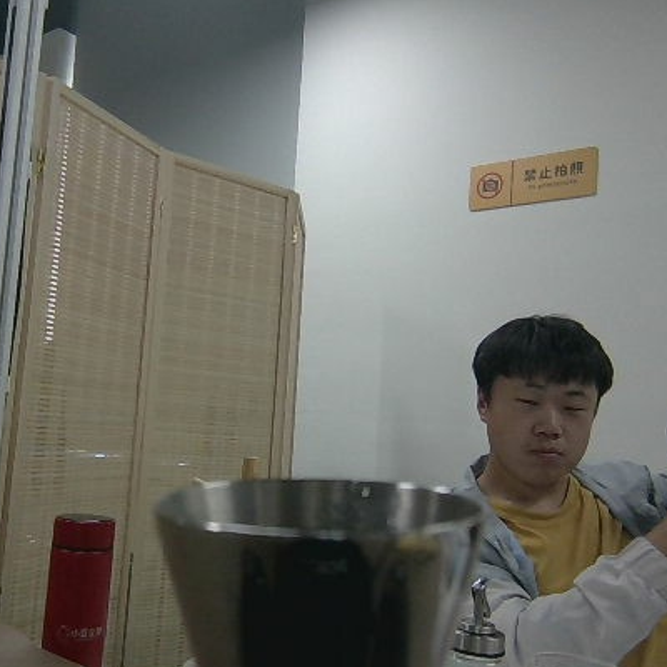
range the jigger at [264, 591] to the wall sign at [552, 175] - 2.4 m
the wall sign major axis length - 0.4 m
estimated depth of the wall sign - 2.4 m
